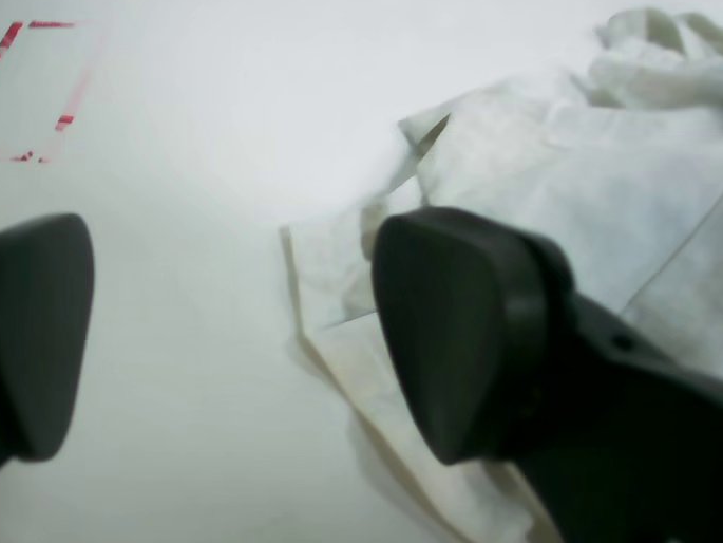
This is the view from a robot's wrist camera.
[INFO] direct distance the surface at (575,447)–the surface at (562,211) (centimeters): 19.2
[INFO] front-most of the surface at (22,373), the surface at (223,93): surface at (22,373)
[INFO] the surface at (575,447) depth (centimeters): 7.9
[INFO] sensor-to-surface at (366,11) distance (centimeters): 43.5
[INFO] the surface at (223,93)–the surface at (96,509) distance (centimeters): 27.0
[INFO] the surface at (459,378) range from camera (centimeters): 8.6
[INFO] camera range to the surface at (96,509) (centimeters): 21.3
